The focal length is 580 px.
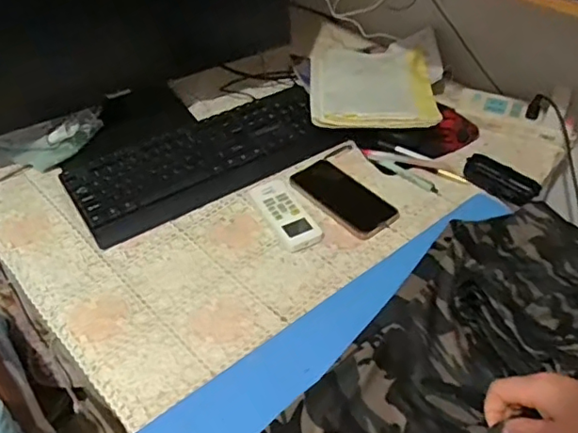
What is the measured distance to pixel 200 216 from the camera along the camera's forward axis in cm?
84.5

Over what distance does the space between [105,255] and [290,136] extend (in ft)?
1.193

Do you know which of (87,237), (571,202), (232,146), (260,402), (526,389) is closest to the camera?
(526,389)

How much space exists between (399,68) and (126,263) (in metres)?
0.606

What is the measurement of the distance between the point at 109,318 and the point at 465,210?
0.526 meters

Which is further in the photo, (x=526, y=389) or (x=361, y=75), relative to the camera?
(x=361, y=75)

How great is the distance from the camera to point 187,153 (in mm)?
887

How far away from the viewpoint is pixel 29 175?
0.909 metres

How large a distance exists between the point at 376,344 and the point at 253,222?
27.3 centimetres

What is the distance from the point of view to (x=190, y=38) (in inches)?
39.59

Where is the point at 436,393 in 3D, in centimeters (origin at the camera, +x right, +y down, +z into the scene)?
(15.5, 18.7, 60.8)

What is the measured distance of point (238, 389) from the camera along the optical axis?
0.634m

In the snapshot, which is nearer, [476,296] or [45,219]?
[476,296]

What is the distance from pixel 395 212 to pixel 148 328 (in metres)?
0.381

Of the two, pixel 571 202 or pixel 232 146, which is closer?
pixel 232 146

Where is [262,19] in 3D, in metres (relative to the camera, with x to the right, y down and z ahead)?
(-0.046, -0.335, 0.981)

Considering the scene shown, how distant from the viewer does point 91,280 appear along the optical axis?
751 millimetres

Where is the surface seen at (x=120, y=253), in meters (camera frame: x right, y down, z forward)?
(-0.228, 0.051, 0.785)

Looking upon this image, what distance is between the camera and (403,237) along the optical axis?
81.6 centimetres

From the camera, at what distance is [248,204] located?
0.859 metres

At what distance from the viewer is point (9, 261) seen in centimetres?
80.2

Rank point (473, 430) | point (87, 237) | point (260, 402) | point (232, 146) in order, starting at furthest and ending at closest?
point (232, 146) > point (87, 237) > point (260, 402) > point (473, 430)

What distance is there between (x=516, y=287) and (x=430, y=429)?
22.4 centimetres
